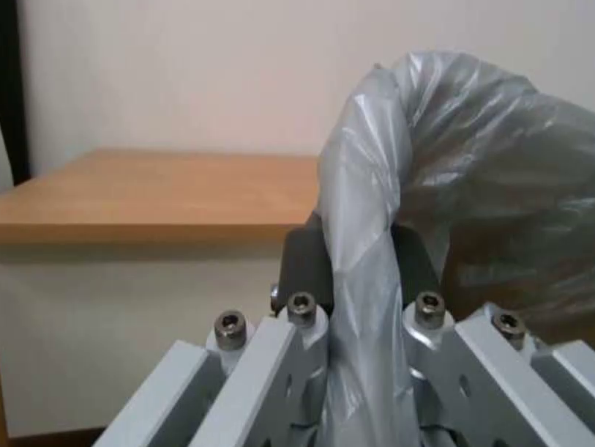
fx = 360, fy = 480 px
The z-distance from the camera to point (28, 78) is 56.2 cm.
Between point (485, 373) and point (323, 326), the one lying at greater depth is point (323, 326).
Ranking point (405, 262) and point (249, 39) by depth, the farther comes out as point (249, 39).
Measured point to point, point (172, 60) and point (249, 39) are 12.9 cm apart.
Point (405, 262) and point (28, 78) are 66.4 cm apart.
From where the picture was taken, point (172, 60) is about 59.2 cm away.
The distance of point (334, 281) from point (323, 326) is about 1.3 cm.
